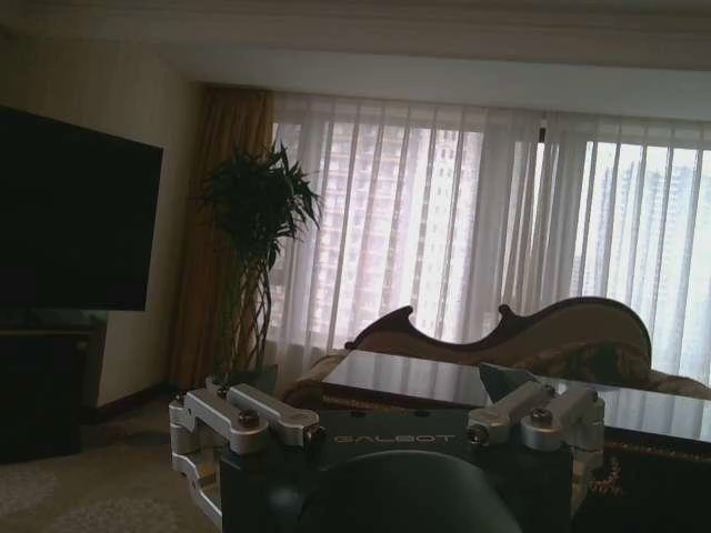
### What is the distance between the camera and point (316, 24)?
Around 2.30 m

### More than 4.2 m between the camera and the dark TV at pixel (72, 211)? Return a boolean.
False

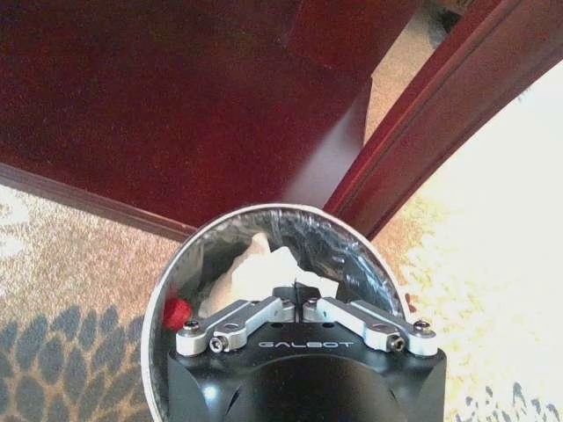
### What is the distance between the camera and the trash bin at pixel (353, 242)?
Around 0.33 m

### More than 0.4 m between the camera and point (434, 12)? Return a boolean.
True

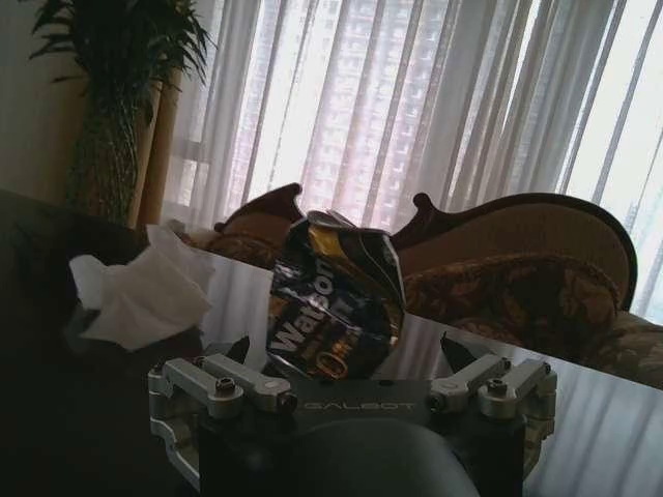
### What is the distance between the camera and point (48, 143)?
Around 2.38 m

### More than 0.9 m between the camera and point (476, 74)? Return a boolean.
True

